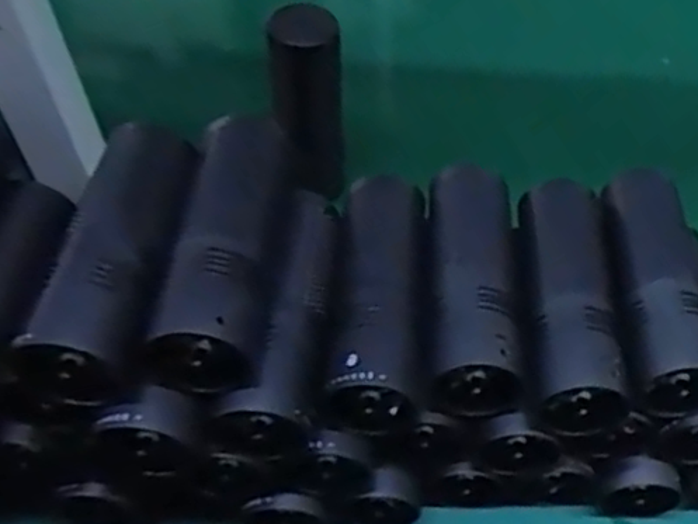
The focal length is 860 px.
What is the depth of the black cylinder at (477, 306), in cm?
52.3
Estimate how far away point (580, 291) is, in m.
0.50
